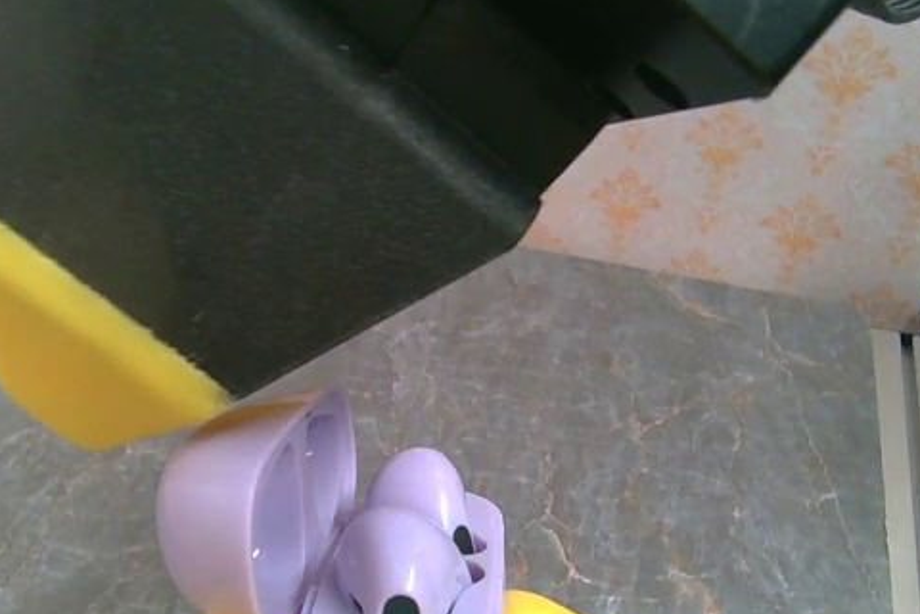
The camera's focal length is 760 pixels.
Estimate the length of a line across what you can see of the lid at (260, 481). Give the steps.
Real size ≈ 2.6 cm
Edges: (199, 608), (303, 396)
Size in the image = √((303 - 199)² + (608 - 396)²) = 236 px
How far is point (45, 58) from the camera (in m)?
0.065
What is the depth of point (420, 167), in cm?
6.6
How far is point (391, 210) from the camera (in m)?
0.068
